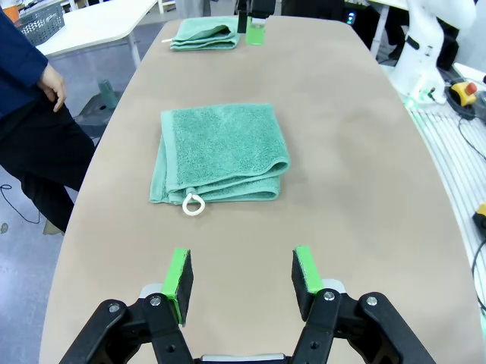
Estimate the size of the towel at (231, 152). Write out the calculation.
Real size ≈ 19.9 cm
Endpoints: (157, 156), (286, 150)
Size in the image = √((286 - 157)² + (156 - 150)²) = 129 px
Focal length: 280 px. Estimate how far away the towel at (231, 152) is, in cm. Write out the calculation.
Depth = focal length · real size / size in the image = 280 · 19.9 / 129 = 43.2 cm
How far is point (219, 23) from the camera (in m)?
0.68
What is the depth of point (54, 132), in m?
0.65
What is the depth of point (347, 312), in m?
0.09
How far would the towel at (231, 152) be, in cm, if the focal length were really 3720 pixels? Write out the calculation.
Depth = focal length · real size / size in the image = 3720 · 19.9 / 129 = 573.9 cm
